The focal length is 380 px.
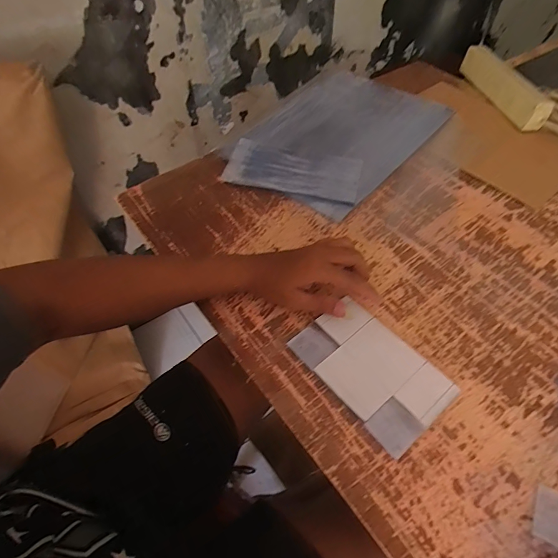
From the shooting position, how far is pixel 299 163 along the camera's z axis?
25.83 inches

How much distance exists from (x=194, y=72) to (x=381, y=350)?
33.94 inches

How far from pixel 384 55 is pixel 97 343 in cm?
137.6

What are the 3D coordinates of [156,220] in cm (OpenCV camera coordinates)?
(-19.7, -9.5, 61.0)

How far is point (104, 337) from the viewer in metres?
1.222

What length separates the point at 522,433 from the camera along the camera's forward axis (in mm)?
397

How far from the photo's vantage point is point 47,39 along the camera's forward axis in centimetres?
78.1

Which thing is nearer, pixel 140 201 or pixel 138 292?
pixel 138 292

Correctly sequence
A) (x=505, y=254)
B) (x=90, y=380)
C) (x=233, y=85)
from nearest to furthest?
(x=505, y=254) < (x=233, y=85) < (x=90, y=380)

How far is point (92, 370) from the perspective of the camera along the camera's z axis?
1.213 meters

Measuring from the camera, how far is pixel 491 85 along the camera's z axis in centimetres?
78.9

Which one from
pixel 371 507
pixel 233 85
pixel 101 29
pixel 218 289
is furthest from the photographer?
pixel 233 85

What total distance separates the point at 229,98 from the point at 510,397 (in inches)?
39.14

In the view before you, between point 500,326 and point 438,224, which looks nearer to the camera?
point 500,326

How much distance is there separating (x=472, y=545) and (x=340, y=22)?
4.175ft

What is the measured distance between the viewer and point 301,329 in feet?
1.561

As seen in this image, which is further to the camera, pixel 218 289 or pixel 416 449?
pixel 218 289

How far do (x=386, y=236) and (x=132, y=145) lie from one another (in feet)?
2.519

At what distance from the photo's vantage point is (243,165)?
0.637m

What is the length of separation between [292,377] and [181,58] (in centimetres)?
84.4

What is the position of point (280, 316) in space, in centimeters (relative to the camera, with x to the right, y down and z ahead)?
(0.2, 4.9, 49.0)

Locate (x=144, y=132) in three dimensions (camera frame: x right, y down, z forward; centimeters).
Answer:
(-35.7, -38.8, 100.3)

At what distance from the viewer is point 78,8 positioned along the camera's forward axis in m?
0.763
